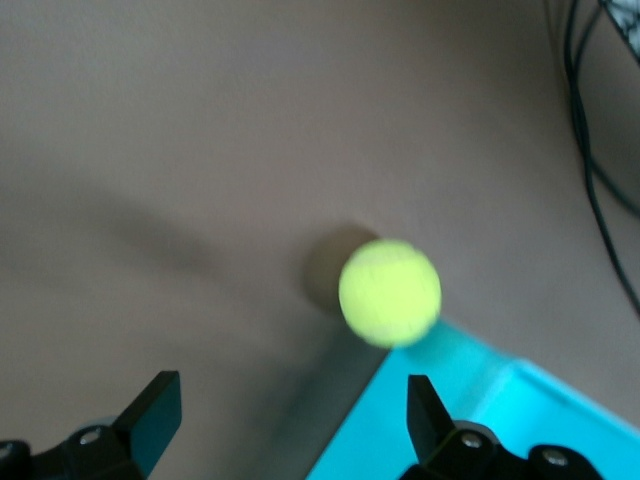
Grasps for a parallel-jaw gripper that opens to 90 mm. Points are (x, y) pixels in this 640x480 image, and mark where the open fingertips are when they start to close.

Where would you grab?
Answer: [[343, 338], [421, 237]]

